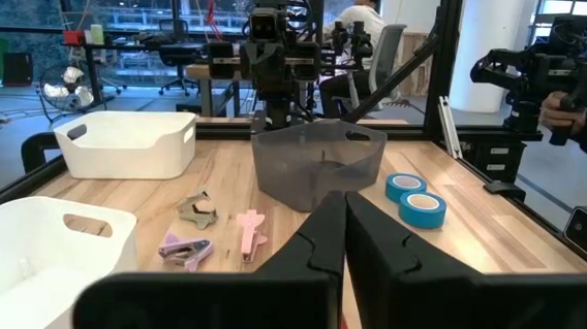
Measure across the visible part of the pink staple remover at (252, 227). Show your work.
Physical size ≈ 4.8 cm
Endpoints: (250, 209), (255, 251)
Size in pixels = √((255 - 250)² + (251 - 209)²) = 42 px
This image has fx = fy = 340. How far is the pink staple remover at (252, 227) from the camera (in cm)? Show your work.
Depth = focal length · physical size / size in pixels = 340 · 4.8 / 42 = 38.9 cm
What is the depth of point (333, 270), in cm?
5.8
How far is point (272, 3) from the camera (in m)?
0.593
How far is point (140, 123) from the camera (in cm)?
62.2
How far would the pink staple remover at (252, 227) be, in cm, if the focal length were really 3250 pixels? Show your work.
Depth = focal length · physical size / size in pixels = 3250 · 4.8 / 42 = 371.4 cm
